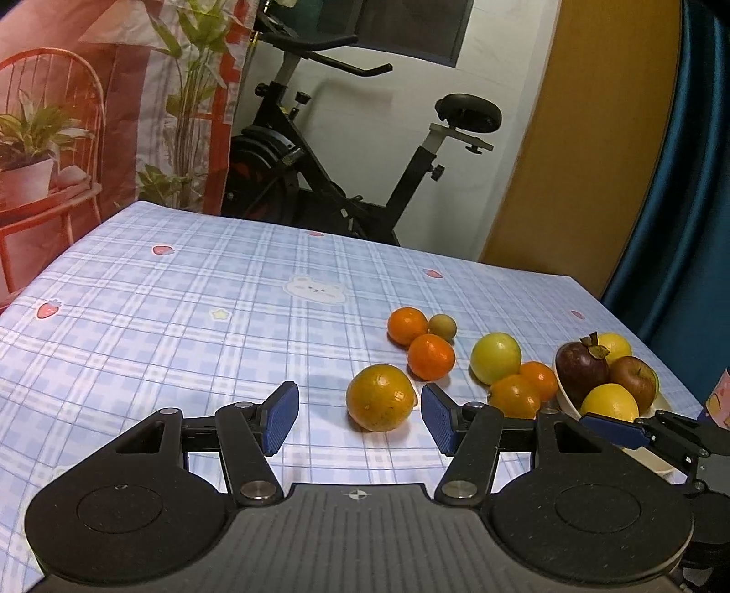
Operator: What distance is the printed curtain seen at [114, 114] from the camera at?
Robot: Roughly 21.6 in.
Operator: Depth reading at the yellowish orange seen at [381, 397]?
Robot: Roughly 7.7 in.
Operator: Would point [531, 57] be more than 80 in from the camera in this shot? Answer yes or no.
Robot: No.
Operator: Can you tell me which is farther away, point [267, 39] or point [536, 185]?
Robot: Point [267, 39].
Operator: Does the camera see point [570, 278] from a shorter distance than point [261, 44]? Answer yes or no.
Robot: Yes.
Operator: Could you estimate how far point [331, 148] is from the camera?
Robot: Roughly 51.0 in.
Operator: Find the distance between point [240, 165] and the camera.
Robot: Roughly 43.8 in.
